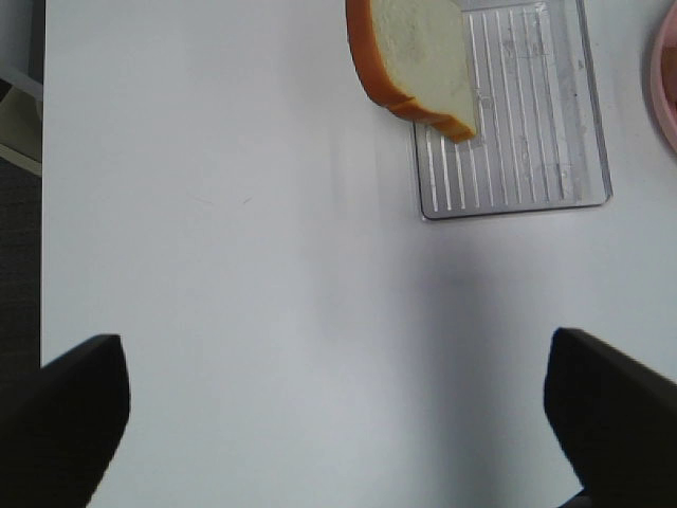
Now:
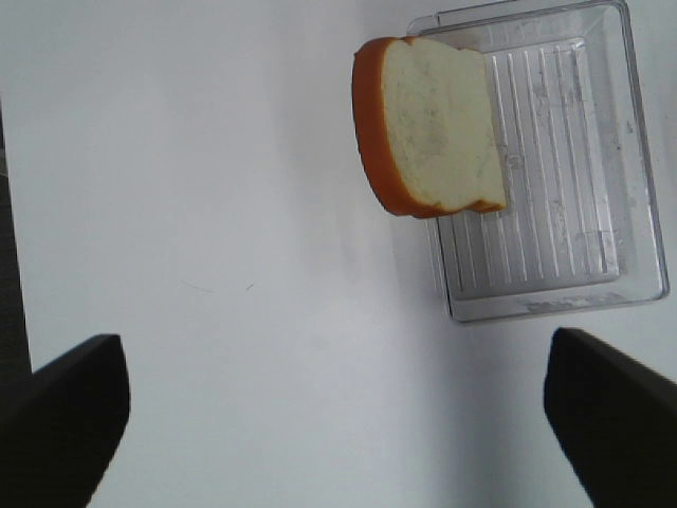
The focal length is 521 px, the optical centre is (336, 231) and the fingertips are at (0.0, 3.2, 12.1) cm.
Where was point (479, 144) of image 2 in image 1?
[453, 72]
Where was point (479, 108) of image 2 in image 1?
[454, 44]
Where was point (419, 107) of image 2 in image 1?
[401, 17]
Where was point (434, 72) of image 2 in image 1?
out of view
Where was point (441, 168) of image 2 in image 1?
[419, 73]
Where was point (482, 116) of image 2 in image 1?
[457, 53]
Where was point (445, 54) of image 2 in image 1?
out of view
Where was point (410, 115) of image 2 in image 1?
[393, 19]
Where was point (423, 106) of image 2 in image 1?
[405, 18]
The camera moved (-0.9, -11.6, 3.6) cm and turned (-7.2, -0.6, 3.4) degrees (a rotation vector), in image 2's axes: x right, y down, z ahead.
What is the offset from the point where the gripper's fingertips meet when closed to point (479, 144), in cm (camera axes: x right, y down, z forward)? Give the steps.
Match in image 1: (453, 72)
Lens distortion: small
Without the rotation = (453, 72) rotated by (7.2, 0.6, -3.4) degrees = (453, -11)
Shift in y = -11 - 144 = -155 px
Pixels from centre = -11 - 231 = -242 px
Depth = (focal length * move down - pixels from centre * move ahead) / shift = (521 * (-11.6) - (-242) * 3.6) / (-155) = (-6043.6 - (-871.2)) / (-155) = -5172.4 / (-155) = 33.4 cm
Right of the camera = (x - centre x) * depth / focal length = (479 - 336) * 33.4 / 521 = 9.2 cm
Down from the camera = (y - centre y) * depth / focal length = (144 - 231) * 33.4 / 521 = -5.6 cm
From the fingertips = (right, down, depth) - fingertips = (9.2, -5.6, 33.4) - (0.0, 3.2, 12.1) = (9.2, -8.8, 21.3) cm
If I closed now, would that point be between the fingertips? no
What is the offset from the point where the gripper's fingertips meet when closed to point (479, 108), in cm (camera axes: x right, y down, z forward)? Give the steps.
Match in image 1: (454, 44)
Lens distortion: small
Without the rotation = (454, 44) rotated by (7.2, 0.6, -3.4) degrees = (453, -42)
Shift in y = -42 - 108 = -150 px
Pixels from centre = -42 - 231 = -273 px
Depth = (focal length * move down - pixels from centre * move ahead) / shift = (521 * (-11.6) - (-273) * 3.6) / (-150) = (-6043.6 - (-982.8)) / (-150) = -5060.8 / (-150) = 33.7 cm
Right of the camera = (x - centre x) * depth / focal length = (479 - 336) * 33.7 / 521 = 9.2 cm
Down from the camera = (y - centre y) * depth / focal length = (108 - 231) * 33.7 / 521 = -8.0 cm
From the fingertips = (right, down, depth) - fingertips = (9.2, -8.0, 33.7) - (0.0, 3.2, 12.1) = (9.2, -11.2, 21.6) cm
If I closed now, would that point be between the fingertips? no
